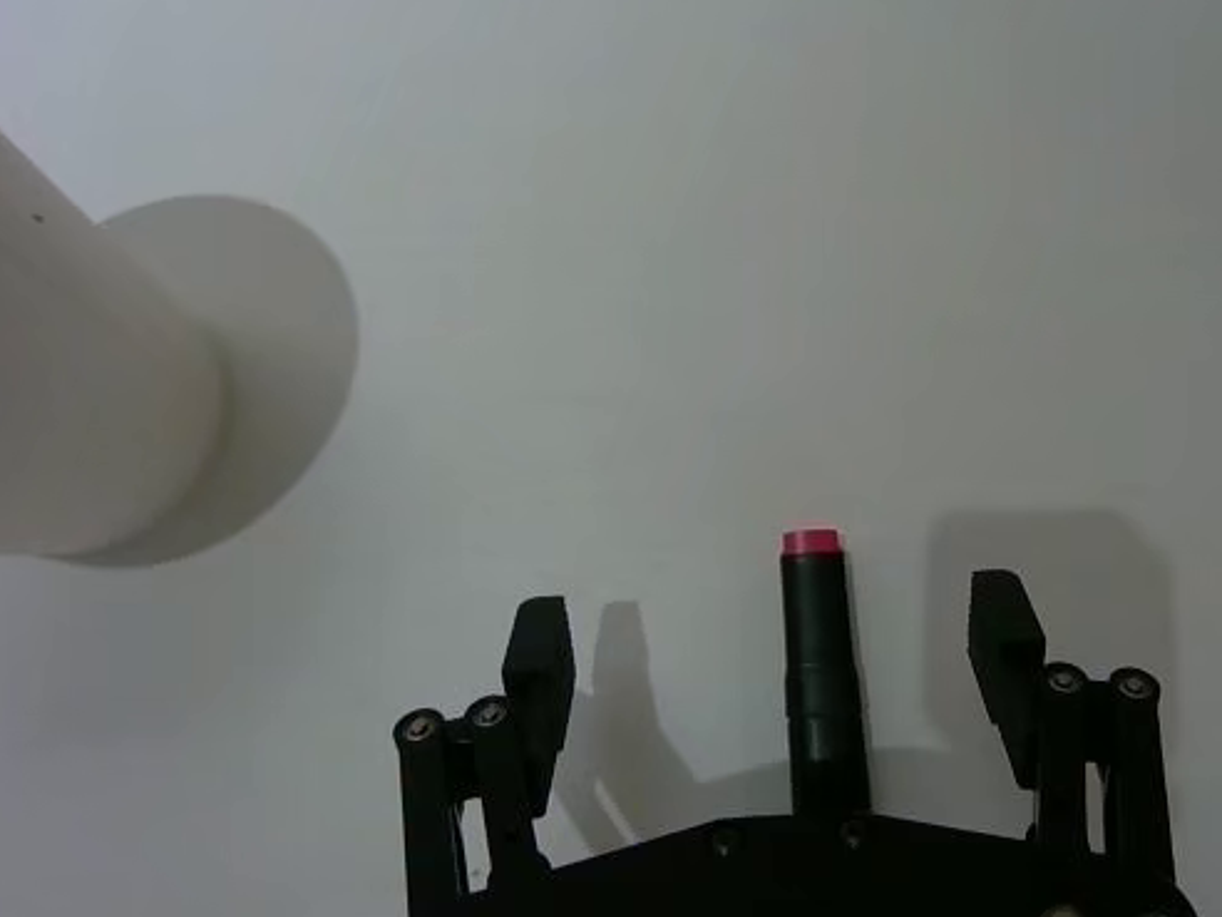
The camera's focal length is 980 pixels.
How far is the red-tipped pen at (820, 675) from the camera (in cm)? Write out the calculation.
Actual size ≈ 1.5 cm
Edges: (786, 678), (860, 673)
Apparent size = √((860 − 786)² + (678 − 673)²) = 74 px
Distance = focal length × actual size / apparent size = 980 × 1.5 / 74 = 19.9 cm
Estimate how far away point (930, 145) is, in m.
0.26
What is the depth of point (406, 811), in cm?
12.9
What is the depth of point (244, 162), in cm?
26.2
